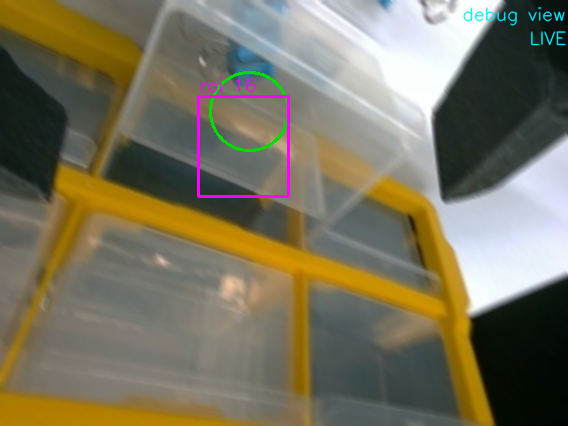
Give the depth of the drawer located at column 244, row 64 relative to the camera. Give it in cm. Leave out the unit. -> 20.5
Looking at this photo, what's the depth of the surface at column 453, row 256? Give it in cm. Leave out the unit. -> 30.4
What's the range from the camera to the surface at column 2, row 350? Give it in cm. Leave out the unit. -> 13.0
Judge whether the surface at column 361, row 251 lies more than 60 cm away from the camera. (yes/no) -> No.
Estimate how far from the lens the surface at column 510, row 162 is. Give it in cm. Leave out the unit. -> 7.2
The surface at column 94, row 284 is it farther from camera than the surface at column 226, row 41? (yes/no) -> No.
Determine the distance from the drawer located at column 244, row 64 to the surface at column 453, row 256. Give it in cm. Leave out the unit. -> 21.7
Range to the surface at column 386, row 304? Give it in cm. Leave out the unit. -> 25.1
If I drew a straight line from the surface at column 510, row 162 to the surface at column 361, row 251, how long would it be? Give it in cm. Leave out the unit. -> 18.4
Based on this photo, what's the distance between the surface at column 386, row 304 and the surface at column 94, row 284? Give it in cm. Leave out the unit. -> 17.4
